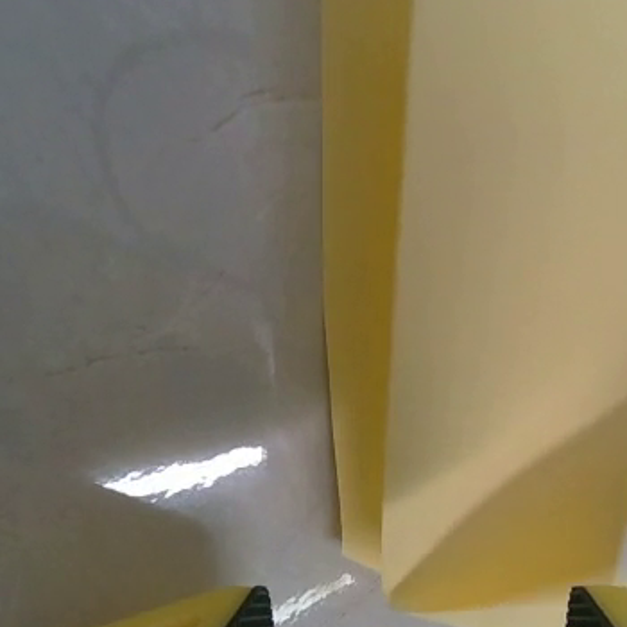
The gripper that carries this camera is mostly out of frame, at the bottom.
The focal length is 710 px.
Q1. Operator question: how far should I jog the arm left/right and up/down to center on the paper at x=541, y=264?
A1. right 0.020 metres; up 0.035 metres

